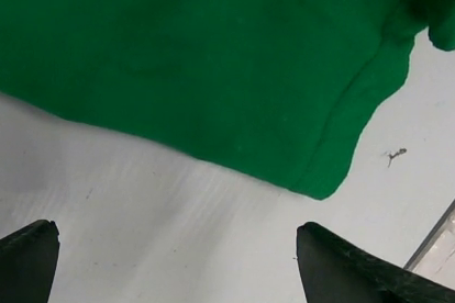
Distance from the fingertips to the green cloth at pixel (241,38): 2.9 inches.
